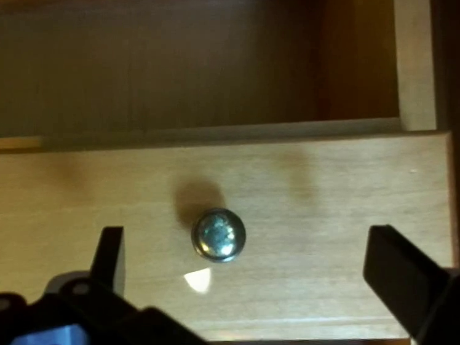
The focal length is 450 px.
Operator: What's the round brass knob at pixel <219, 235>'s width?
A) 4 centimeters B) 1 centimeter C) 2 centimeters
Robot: C)
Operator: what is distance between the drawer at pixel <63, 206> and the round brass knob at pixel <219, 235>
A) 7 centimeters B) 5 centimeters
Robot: A)
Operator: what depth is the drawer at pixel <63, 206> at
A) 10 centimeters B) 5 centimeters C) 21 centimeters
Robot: C)
